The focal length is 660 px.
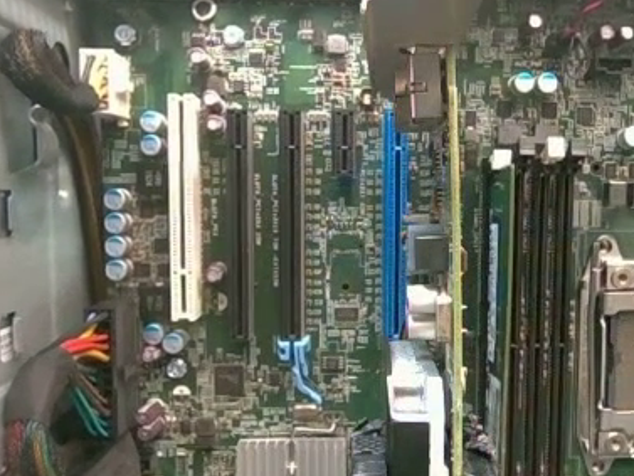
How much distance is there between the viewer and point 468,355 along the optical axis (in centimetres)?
26.8

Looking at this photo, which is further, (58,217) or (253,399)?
(253,399)

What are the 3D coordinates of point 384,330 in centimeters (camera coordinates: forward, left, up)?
(26.6, -2.7, -3.7)

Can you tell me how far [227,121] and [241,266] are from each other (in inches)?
2.23

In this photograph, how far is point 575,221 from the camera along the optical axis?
0.864ft

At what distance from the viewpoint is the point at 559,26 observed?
25.6 cm

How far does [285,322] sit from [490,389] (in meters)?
0.086

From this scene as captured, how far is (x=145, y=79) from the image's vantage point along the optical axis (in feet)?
0.880

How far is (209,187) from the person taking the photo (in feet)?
0.882

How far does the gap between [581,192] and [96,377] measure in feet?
0.661

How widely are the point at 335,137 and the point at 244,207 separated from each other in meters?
0.045

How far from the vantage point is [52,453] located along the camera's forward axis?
208 millimetres

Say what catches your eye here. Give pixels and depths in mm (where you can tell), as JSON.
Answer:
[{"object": "motherboard", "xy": [330, 261], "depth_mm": 269}, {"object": "gpu", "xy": [451, 261]}]

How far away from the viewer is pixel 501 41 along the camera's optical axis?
26.0cm

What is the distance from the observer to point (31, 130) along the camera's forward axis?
0.756 feet

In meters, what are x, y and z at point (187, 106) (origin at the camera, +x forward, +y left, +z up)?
(0.256, 0.048, 0.049)

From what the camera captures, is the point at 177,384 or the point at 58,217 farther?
the point at 177,384
